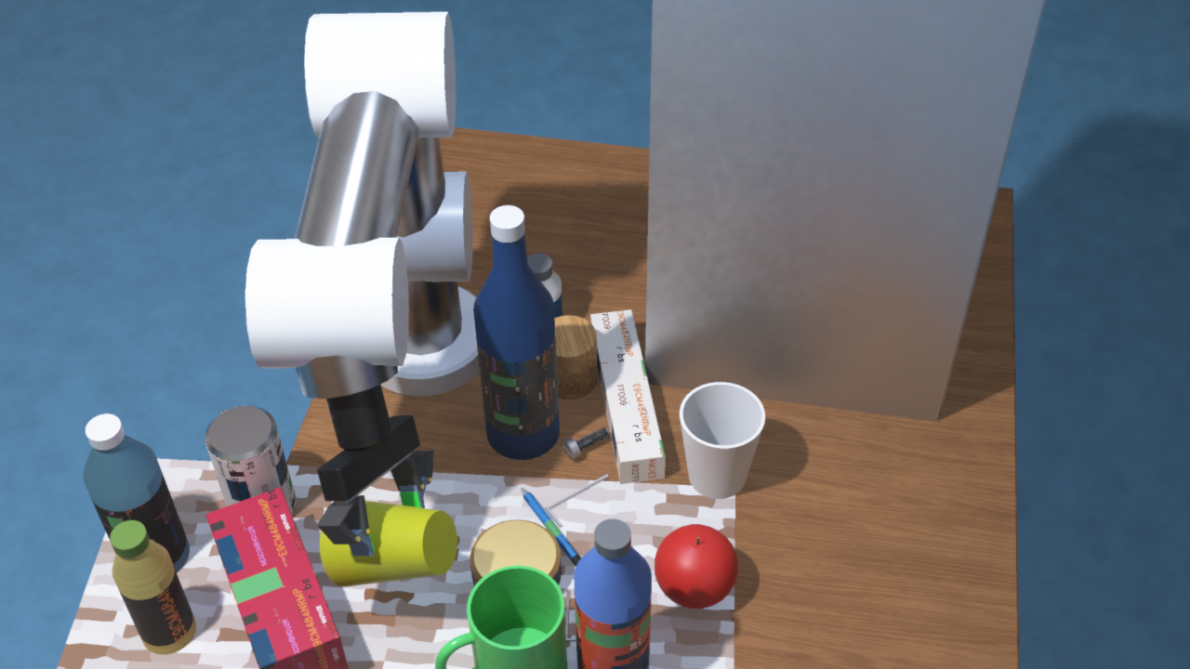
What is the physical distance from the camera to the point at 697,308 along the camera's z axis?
4.801ft

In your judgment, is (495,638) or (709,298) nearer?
(495,638)

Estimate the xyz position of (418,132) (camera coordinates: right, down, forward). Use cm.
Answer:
(-15.5, -17.7, 129.2)

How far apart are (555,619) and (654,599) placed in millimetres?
113

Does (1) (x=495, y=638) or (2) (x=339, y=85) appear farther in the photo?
(1) (x=495, y=638)

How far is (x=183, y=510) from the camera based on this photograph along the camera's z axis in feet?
4.780

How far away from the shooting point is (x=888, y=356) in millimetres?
1464

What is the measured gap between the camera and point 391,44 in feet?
4.120

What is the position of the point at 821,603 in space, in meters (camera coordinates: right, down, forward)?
(0.212, 0.252, 1.377)

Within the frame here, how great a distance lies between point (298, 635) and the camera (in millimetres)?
1278

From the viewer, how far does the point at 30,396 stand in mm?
2535

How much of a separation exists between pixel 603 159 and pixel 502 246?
1.731 feet

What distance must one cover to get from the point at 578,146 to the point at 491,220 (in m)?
0.550

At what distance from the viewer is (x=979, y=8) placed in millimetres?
1156

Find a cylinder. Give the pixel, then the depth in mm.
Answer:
(575, 357), 1500 mm

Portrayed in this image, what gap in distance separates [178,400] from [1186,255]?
1845mm

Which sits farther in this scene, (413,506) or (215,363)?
(215,363)

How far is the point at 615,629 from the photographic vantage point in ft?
4.031
